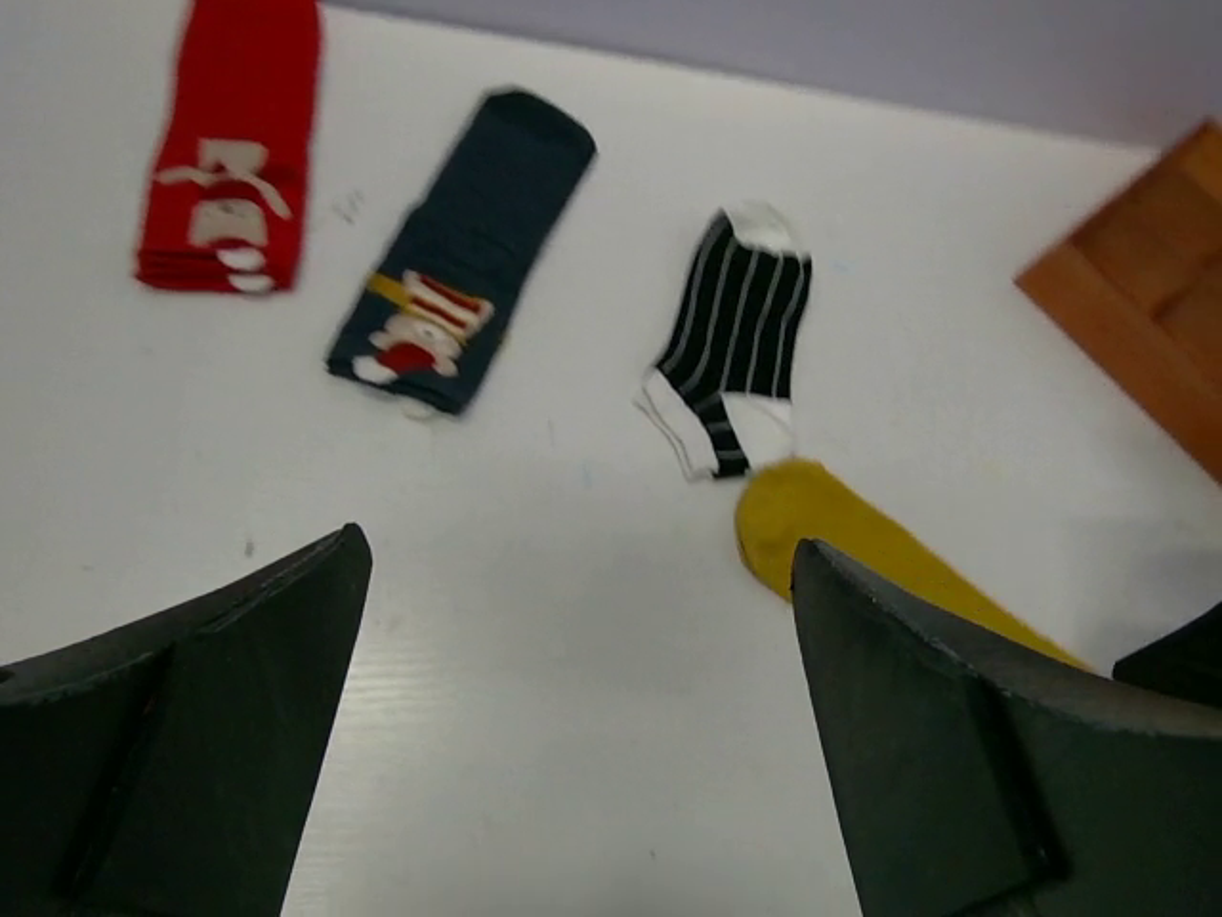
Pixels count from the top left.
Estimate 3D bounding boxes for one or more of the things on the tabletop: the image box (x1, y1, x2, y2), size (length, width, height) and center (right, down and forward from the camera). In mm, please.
dark blue sock: [328, 90, 596, 415]; [238, 80, 17]; [-81, -133, 451] mm

